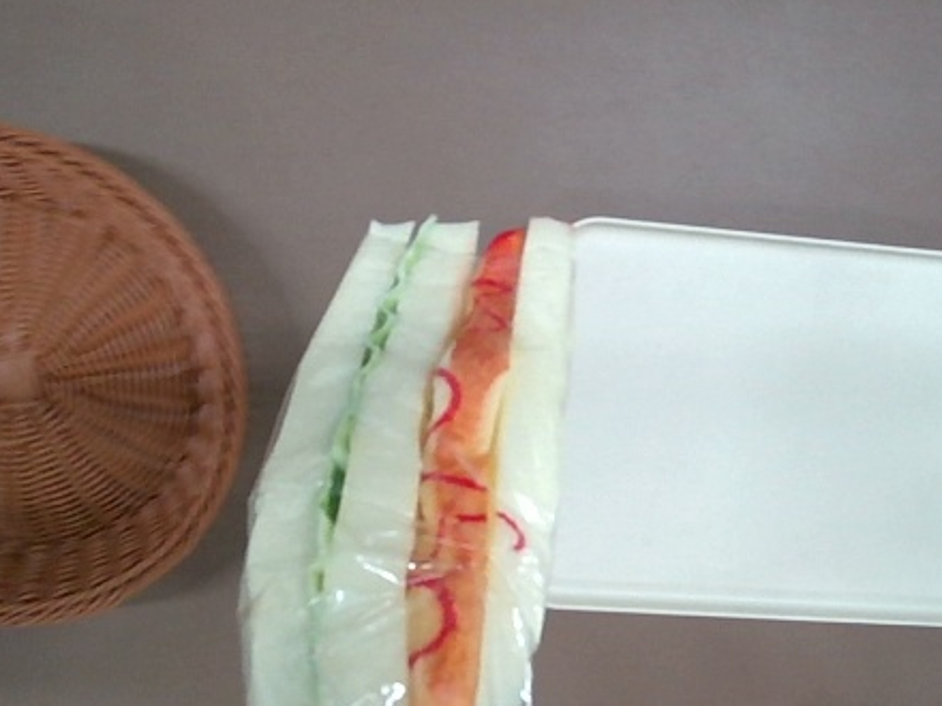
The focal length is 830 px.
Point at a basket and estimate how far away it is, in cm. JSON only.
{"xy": [26, 386], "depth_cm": 51.1}
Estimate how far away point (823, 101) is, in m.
0.526
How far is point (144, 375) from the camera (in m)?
0.517
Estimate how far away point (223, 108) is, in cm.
49.9
